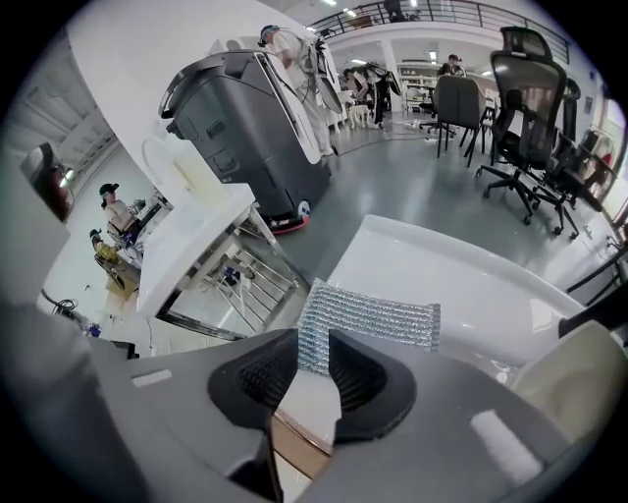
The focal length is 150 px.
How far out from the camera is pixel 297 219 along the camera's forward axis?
90.2cm

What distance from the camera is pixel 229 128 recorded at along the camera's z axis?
0.50m

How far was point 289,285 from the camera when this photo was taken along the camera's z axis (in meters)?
0.85

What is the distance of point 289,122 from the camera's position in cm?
67.4

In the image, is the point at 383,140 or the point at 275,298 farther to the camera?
the point at 383,140

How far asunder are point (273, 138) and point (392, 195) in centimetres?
86.9

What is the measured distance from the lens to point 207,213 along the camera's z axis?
380 mm

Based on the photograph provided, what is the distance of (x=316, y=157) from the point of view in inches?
37.57

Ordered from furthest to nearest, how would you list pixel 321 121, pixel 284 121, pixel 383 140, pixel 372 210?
pixel 383 140 → pixel 321 121 → pixel 372 210 → pixel 284 121

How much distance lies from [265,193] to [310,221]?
368 mm

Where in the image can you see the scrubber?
[378, 314]

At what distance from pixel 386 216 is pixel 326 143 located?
140.5 cm

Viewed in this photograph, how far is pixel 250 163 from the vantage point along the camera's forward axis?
64.6cm

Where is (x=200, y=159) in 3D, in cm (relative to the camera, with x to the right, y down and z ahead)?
(-33.1, -28.2, 32.6)

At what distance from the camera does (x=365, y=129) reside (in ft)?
7.29

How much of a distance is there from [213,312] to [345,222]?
3.760 feet

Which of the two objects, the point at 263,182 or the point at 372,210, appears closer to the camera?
the point at 263,182

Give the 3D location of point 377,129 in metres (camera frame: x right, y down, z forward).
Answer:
(1.159, -2.311, 2.098)
